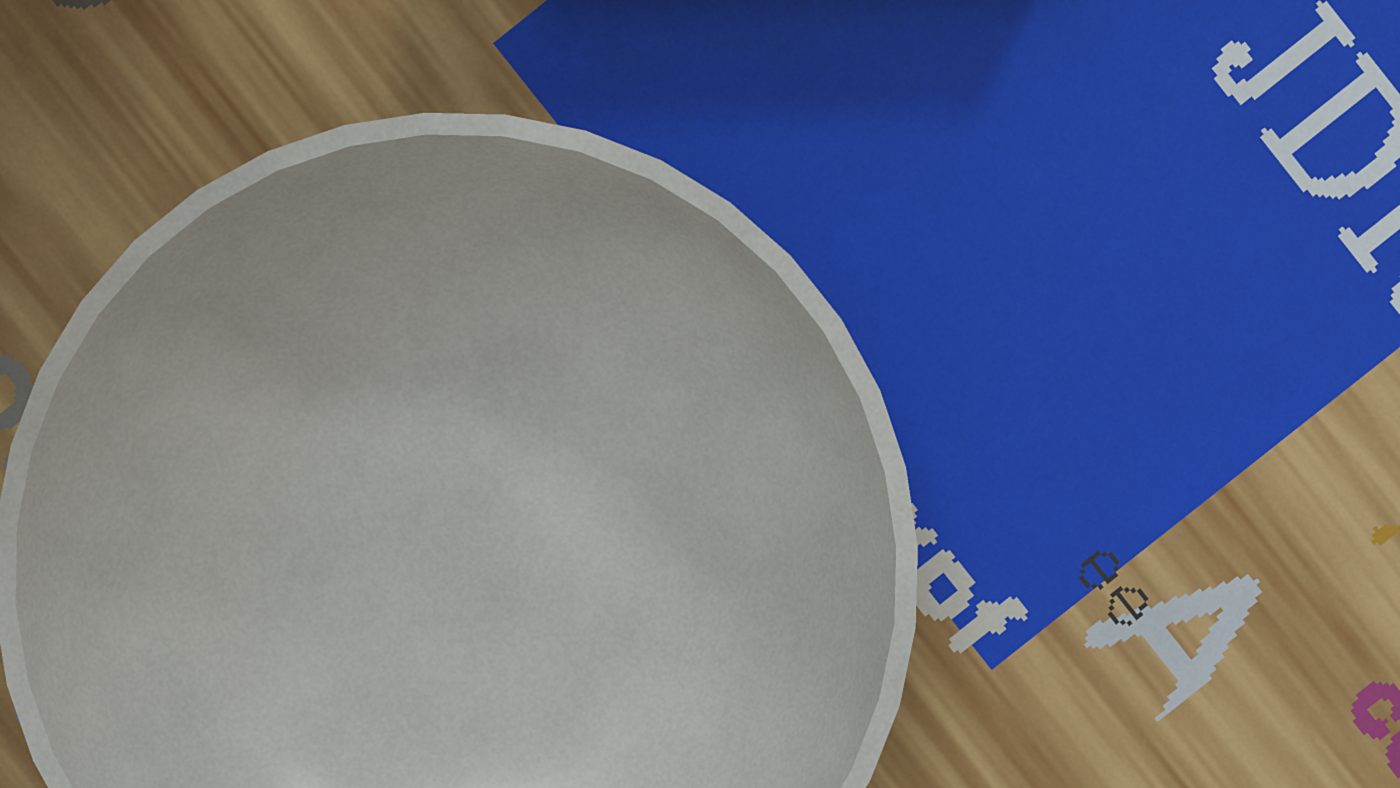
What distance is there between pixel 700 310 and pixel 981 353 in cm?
4.6

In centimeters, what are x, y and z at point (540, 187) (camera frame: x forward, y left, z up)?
(36.9, 2.3, 3.0)

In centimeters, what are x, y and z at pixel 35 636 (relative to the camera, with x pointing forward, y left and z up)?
(36.1, 9.4, -3.4)

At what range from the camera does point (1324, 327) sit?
39.1 cm

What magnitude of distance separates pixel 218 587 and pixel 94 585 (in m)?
0.020

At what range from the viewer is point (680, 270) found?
373 mm

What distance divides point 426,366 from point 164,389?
1.54 inches

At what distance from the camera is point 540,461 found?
1.273 feet

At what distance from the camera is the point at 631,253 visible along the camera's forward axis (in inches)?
14.77

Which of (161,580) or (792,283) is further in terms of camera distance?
(161,580)

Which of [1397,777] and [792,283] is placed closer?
[792,283]

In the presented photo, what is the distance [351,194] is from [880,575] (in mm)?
93

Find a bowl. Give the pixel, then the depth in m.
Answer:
[456, 487], 0.388 m

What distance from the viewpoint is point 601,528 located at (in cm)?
38.8

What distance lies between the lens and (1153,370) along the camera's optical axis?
15.41 inches

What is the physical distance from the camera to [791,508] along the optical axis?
379mm

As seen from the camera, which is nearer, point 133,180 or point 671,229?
point 671,229

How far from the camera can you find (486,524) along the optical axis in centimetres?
38.8
